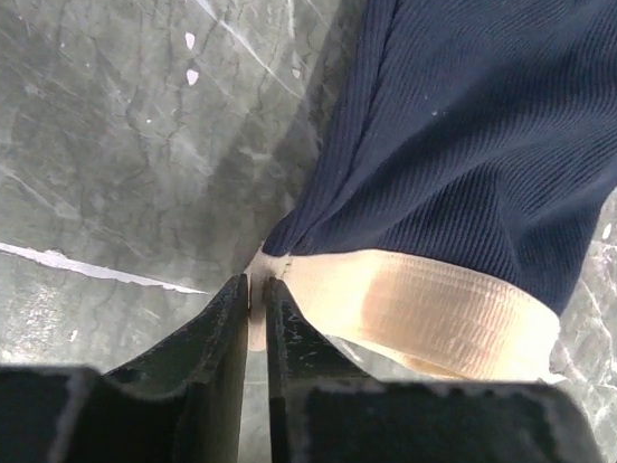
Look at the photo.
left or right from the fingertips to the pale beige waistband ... right
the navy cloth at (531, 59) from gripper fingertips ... 133mm
